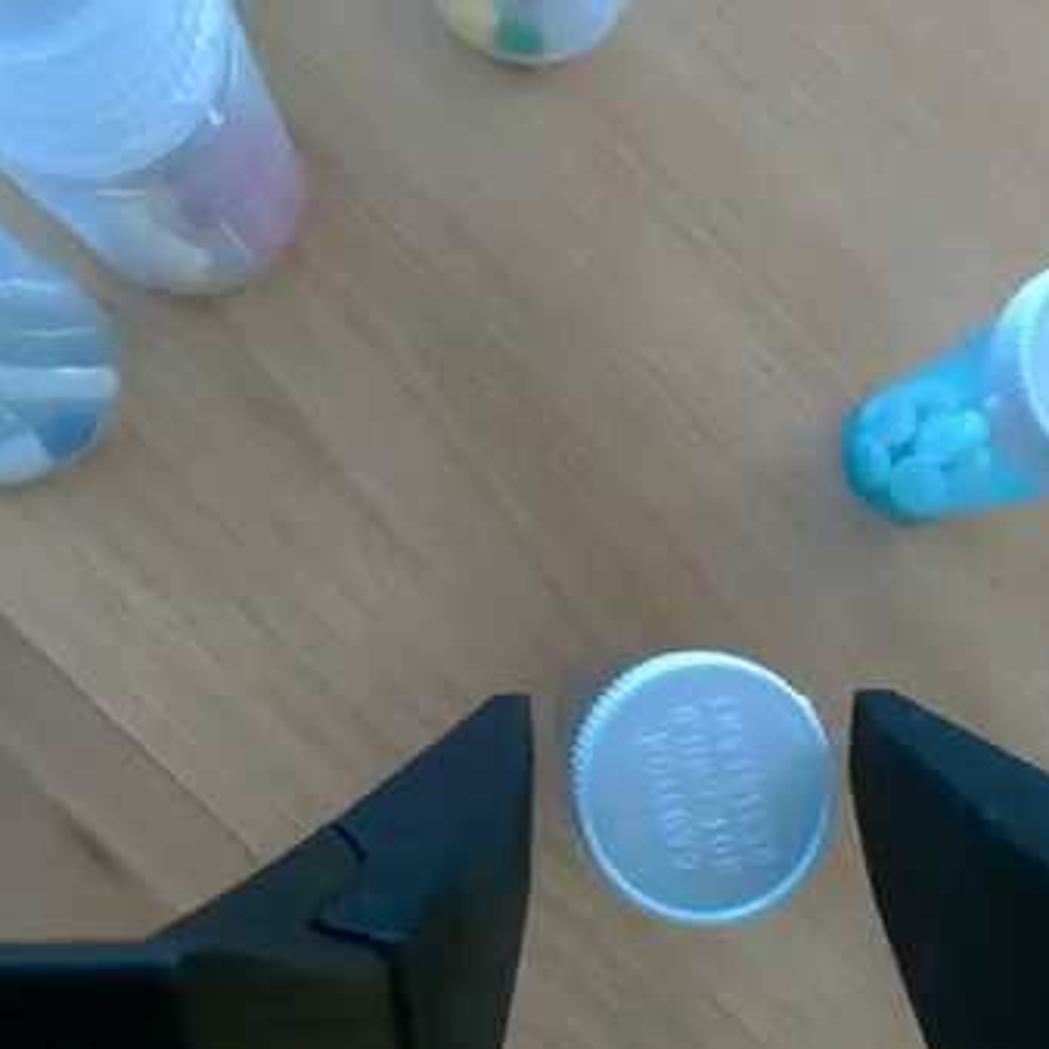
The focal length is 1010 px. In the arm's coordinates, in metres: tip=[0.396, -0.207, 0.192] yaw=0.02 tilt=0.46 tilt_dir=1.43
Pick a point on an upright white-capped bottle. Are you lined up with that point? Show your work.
Upright white-capped bottle: pixel (699, 786)
Spot straight below the gripper: (712, 730)
Offset right in the image ≈ -0.003 m
Offset up in the image ≈ -0.005 m
Image right, in the arm's axes = (cos(yaw), sin(yaw)) = (cos(0.02), sin(0.02)) = (1.000, 0.020)
Image up, in the arm's axes = (-sin(yaw), cos(yaw)) = (-0.020, 1.000)
Move = offset right × image right + offset up × image up = -0.003 × (1.000, 0.020) + (-0.005) × (-0.020, 1.000) = (-0.003, -0.005) m
Goal = tip + move = (0.396, -0.207) + (-0.003, -0.005) = (0.393, -0.212) m
Distance to move = √((-0.003)² + (-0.005)²) = 0.006 m
Lined up (within 0.02 m)? 0.006 < 0.02, so yes
